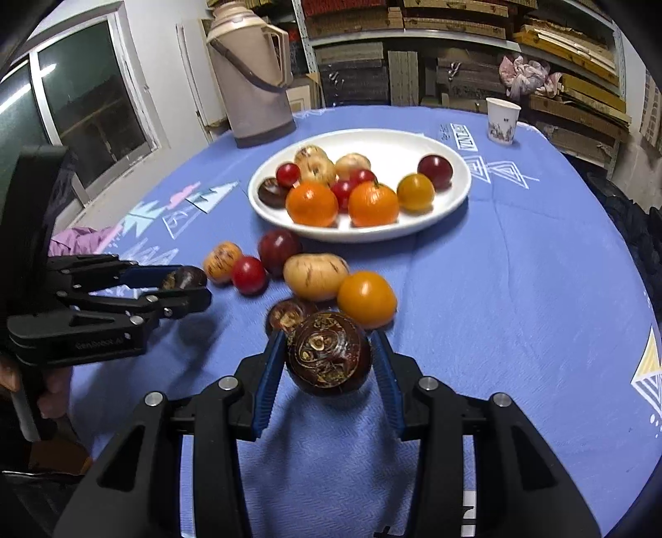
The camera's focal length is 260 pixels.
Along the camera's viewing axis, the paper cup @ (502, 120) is 0.323 metres out.
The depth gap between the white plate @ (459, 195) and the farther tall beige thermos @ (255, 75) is 0.177 metres.
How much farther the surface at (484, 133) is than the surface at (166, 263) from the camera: 0.124 metres.
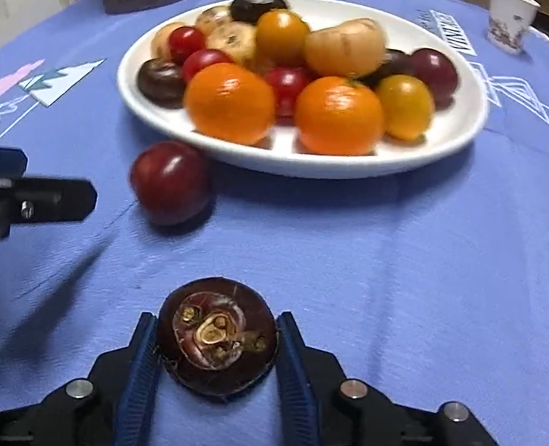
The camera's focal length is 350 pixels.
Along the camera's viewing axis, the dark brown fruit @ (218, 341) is 0.103 metres out.
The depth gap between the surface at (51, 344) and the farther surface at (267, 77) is 0.072 metres.
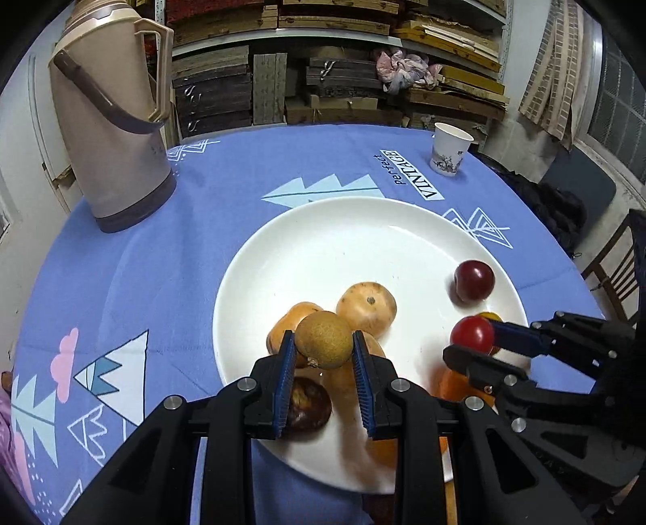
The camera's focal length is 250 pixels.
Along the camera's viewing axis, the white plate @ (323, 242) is 0.238 metres out.
